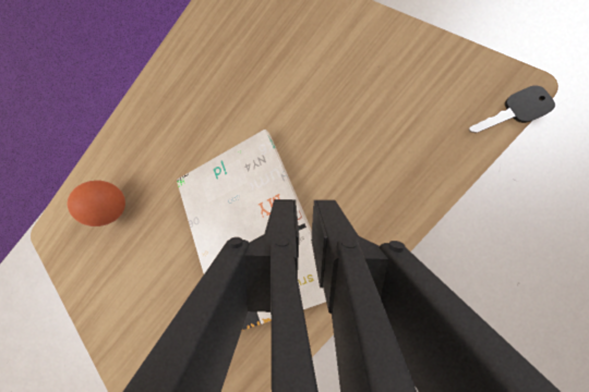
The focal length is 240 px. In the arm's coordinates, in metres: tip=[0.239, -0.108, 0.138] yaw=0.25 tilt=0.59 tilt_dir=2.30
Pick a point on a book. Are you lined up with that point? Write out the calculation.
Book: pixel (244, 208)
Where the gripper would land: (328, 225)
Gap right in the picture ≈ -0.083 m
Gap up in the picture ≈ 0.016 m
Picture right, in the arm's axes = (cos(yaw), sin(yaw)) = (cos(0.25), sin(0.25)) = (0.969, 0.247)
Picture up, in the arm's axes = (-sin(yaw), cos(yaw)) = (-0.247, 0.969)
Move = gap right × picture right + gap up × picture up = -0.083 × (0.969, 0.247) + 0.016 × (-0.247, 0.969) = (-0.084, -0.005) m
Goal = tip + move = (0.239, -0.108) + (-0.084, -0.005) = (0.155, -0.113) m
Distance to move = √((-0.084)² + (-0.005)²) = 0.084 m
Lined up (within 0.02 m)? 0.084 ≥ 0.02, so no
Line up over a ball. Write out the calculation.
Ball: pixel (96, 203)
Where the gripper would land: (328, 225)
Gap right in the picture ≈ -0.253 m
Gap up in the picture ≈ 0.021 m
Picture right, in the arm's axes = (cos(yaw), sin(yaw)) = (cos(0.25), sin(0.25)) = (0.969, 0.247)
Picture up, in the arm's axes = (-sin(yaw), cos(yaw)) = (-0.247, 0.969)
Move = gap right × picture right + gap up × picture up = -0.253 × (0.969, 0.247) + 0.021 × (-0.247, 0.969) = (-0.250, -0.042) m
Goal = tip + move = (0.239, -0.108) + (-0.250, -0.042) = (-0.011, -0.150) m
Distance to move = √((-0.250)² + (-0.042)²) = 0.254 m
Lined up before moving (within 0.02 m)? 0.254 ≥ 0.02, so no
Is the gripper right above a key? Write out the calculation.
Key: pixel (521, 108)
Where the gripper would land: (328, 225)
Gap right in the picture ≈ 0.150 m
Gap up in the picture ≈ 0.093 m
Picture right, in the arm's axes = (cos(yaw), sin(yaw)) = (cos(0.25), sin(0.25)) = (0.969, 0.247)
Picture up, in the arm's axes = (-sin(yaw), cos(yaw)) = (-0.247, 0.969)
Move = gap right × picture right + gap up × picture up = 0.150 × (0.969, 0.247) + 0.093 × (-0.247, 0.969) = (0.122, 0.127) m
Goal = tip + move = (0.239, -0.108) + (0.122, 0.127) = (0.361, 0.019) m
Distance to move = √(0.122² + 0.127²) = 0.176 m
Lined up (within 0.02 m)? 0.176 ≥ 0.02, so no
